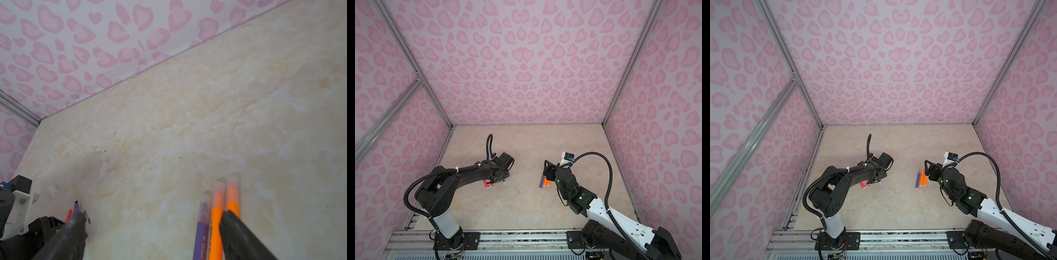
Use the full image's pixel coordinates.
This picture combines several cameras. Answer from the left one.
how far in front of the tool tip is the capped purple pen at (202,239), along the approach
0.089 m

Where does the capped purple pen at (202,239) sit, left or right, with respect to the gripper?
Right

